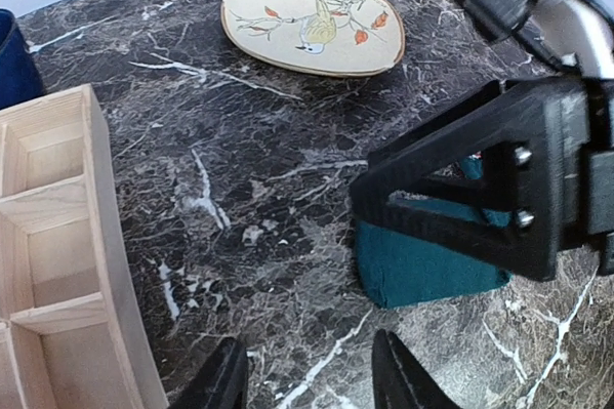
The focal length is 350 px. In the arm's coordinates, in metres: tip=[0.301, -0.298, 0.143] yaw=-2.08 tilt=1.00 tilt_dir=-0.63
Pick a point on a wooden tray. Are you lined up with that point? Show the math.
Wooden tray: pixel (66, 346)
Spot straight below the gripper: (269, 357)
Offset right in the picture ≈ -0.137 m
Offset up in the picture ≈ -0.011 m (measured parallel to the ground, though from here the point appears above the landing spot)
Picture right, in the arm's axes = (cos(yaw), sin(yaw)) = (cos(-2.08), sin(-2.08)) = (-0.487, -0.873)
Picture up, in the arm's axes = (-sin(yaw), cos(yaw)) = (0.873, -0.487)
Move = offset right * picture right + offset up * picture up = -0.137 * (-0.487, -0.873) + (-0.011) * (0.873, -0.487) = (0.057, 0.125) m
New position = tip + move = (0.301, -0.298) + (0.057, 0.125) = (0.358, -0.173) m
Length of the move = sqrt(0.057^2 + 0.125^2) = 0.137 m
Lined up (within 0.02 m)? 0.137 >= 0.02, so no
